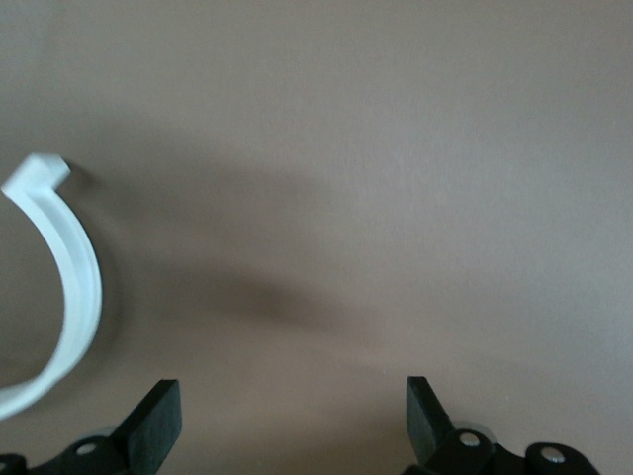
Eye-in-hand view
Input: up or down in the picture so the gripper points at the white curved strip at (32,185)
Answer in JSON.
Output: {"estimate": "up"}
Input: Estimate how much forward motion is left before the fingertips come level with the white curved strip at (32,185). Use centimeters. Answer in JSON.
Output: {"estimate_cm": 4.3}
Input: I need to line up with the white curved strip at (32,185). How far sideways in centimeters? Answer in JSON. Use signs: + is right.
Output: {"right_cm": -14.1}
